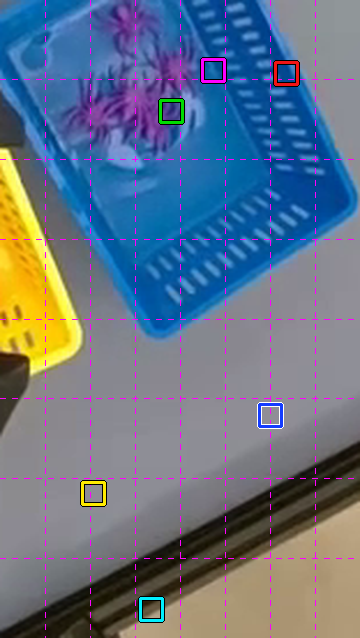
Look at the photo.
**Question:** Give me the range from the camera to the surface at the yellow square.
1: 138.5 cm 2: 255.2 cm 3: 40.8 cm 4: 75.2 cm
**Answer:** 3

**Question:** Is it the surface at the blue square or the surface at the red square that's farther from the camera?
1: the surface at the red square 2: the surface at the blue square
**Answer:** 2

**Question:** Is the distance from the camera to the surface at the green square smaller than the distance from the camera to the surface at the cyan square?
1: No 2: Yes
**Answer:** 2

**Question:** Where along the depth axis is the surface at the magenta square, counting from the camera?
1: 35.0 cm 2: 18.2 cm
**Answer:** 1

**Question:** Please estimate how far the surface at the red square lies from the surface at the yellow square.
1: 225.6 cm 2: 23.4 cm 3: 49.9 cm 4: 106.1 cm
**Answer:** 2

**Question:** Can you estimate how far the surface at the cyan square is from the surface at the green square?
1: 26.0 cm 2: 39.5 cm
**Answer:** 1

